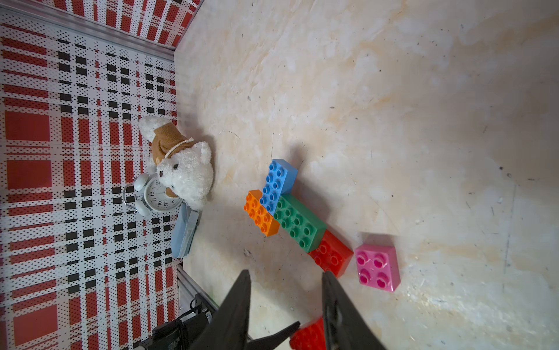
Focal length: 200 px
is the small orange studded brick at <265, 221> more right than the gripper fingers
no
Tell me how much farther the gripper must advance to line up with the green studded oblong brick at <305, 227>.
about 10.6 cm
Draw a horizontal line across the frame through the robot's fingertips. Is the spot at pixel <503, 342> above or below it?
below
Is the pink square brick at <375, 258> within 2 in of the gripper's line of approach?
no
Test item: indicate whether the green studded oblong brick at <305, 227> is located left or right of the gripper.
right
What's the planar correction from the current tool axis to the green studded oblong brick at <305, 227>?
right by 2.6 cm; down by 6.0 cm
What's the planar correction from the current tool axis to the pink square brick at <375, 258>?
right by 8.5 cm; down by 5.7 cm
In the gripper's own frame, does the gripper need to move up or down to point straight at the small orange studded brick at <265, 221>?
down
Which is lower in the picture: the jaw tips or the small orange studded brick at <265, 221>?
the jaw tips
